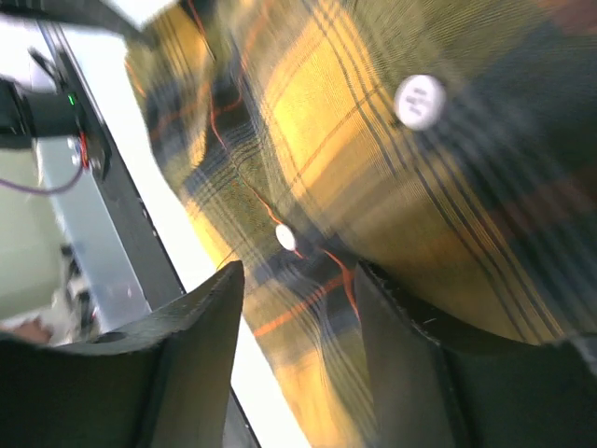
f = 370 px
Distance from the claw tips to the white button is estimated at 7.5 centimetres.
